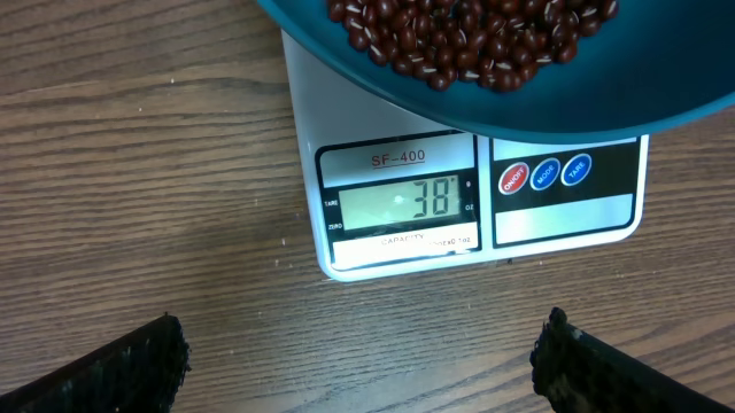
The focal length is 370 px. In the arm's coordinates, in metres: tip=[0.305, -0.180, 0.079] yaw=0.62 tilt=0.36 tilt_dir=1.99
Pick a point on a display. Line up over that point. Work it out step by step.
Display: at (419, 200)
Spot straight below the gripper: (354, 266)
Error right in the picture ≈ 0.027 m
Error up in the picture ≈ 0.030 m
Picture right, in the arm's axes = (cos(yaw), sin(yaw)) = (cos(0.62), sin(0.62)) = (0.814, 0.581)
Picture up, in the arm's axes = (-sin(yaw), cos(yaw)) = (-0.581, 0.814)
Move = error right * picture right + error up * picture up = 0.027 * (0.814, 0.581) + 0.030 * (-0.581, 0.814) = (0.005, 0.040) m
New position = tip + move = (0.305, -0.180) + (0.005, 0.040) = (0.310, -0.140) m
Distance to move = sqrt(0.005^2 + 0.040^2) = 0.040 m
Lined up already (within 0.02 m)? 0.040 >= 0.02, so no
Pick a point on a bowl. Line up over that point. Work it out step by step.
Bowl: at (647, 79)
Spot straight below the gripper: (354, 266)
Error right in the picture ≈ 0.079 m
Error up in the picture ≈ 0.069 m
Picture right, in the arm's axes = (cos(yaw), sin(yaw)) = (cos(0.62), sin(0.62)) = (0.814, 0.581)
Picture up, in the arm's axes = (-sin(yaw), cos(yaw)) = (-0.581, 0.814)
Move = error right * picture right + error up * picture up = 0.079 * (0.814, 0.581) + 0.069 * (-0.581, 0.814) = (0.024, 0.102) m
New position = tip + move = (0.305, -0.180) + (0.024, 0.102) = (0.329, -0.078) m
Distance to move = sqrt(0.024^2 + 0.102^2) = 0.105 m
Lined up already (within 0.02 m)? 0.105 >= 0.02, so no
